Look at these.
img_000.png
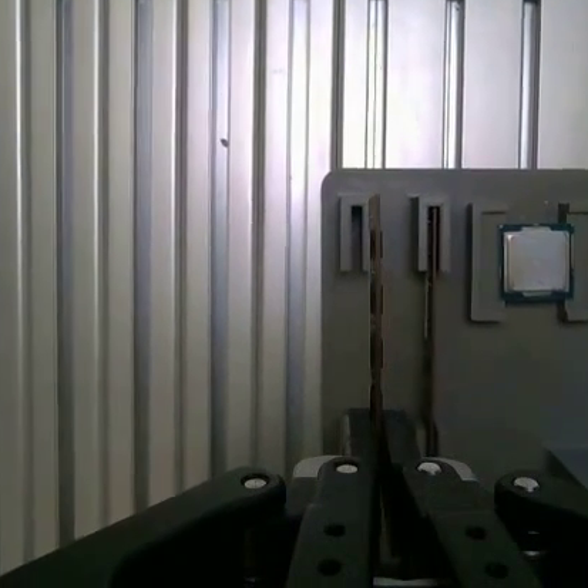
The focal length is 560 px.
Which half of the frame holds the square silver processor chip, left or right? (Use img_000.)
Right

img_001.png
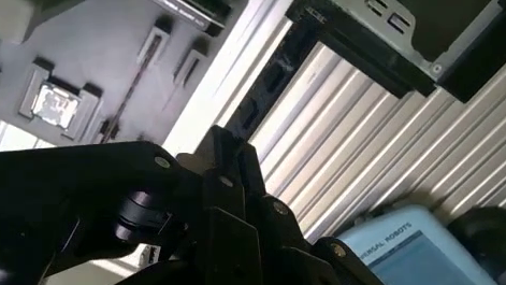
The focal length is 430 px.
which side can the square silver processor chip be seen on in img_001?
Left

